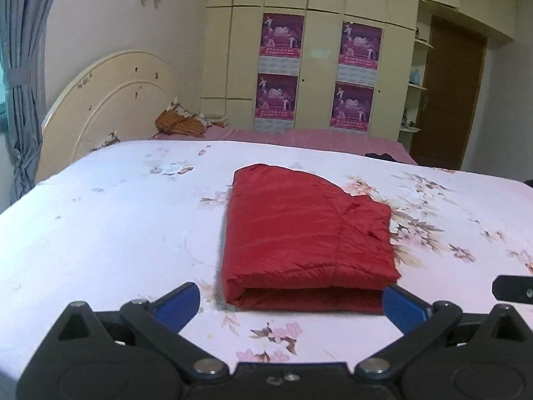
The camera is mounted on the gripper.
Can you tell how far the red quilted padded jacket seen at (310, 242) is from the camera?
About 33.9 centimetres from the camera.
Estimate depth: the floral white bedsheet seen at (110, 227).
43.3 centimetres, roughly.
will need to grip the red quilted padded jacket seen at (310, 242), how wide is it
Somewhere near 23.3 centimetres.
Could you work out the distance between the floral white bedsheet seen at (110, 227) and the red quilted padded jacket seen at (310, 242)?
Looks like 36.5 centimetres.
